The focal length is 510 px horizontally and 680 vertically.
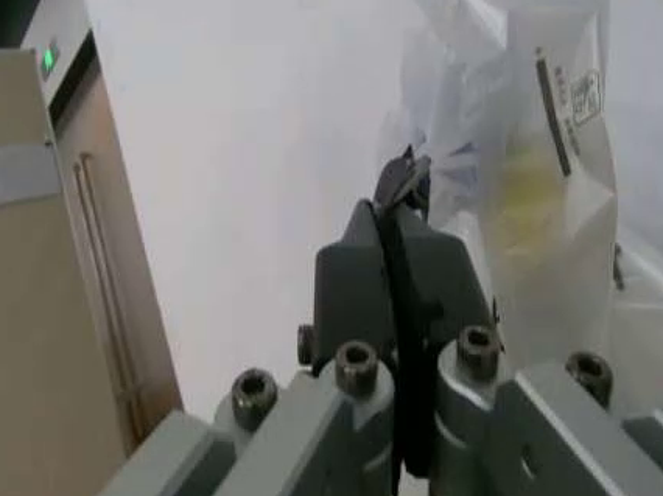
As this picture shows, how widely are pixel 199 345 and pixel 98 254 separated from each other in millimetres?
2838

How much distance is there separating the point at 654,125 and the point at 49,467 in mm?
2143

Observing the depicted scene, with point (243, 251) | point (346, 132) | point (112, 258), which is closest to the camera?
point (346, 132)

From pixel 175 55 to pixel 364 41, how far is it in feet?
1.378

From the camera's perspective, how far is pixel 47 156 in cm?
213.1

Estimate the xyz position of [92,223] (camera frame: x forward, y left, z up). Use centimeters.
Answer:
(346.3, 165.8, 13.1)

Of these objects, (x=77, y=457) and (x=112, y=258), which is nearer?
(x=77, y=457)

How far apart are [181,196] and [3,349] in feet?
4.565

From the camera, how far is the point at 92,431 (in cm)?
207.2

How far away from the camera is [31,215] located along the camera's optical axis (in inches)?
80.79

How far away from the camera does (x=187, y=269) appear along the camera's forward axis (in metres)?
0.979

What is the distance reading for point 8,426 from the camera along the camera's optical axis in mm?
1870

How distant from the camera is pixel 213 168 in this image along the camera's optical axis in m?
0.893

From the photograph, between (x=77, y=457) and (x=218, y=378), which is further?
(x=77, y=457)

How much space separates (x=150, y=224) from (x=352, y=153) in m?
0.520

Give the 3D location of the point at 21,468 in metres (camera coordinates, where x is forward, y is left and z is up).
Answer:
(1.876, 1.159, -0.617)

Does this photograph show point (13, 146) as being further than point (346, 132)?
Yes

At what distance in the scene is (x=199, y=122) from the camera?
901 mm

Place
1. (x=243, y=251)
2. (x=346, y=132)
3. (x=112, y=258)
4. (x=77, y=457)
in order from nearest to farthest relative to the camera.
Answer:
(x=346, y=132) → (x=243, y=251) → (x=77, y=457) → (x=112, y=258)

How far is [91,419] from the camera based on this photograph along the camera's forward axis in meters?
2.075

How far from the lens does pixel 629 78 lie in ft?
1.598

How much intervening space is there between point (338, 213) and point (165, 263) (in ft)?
1.495

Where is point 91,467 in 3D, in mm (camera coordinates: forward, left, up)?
(2044, 974, -664)
